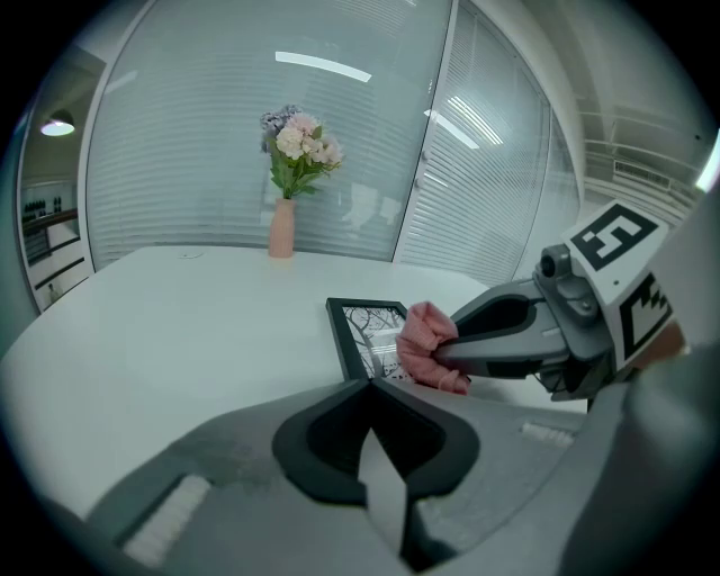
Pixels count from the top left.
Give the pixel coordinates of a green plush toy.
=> can't see any green plush toy
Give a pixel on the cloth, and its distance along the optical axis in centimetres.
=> (424, 344), 12.9 cm
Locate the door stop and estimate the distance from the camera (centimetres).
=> no door stop visible
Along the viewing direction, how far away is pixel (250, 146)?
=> around 29.3 cm
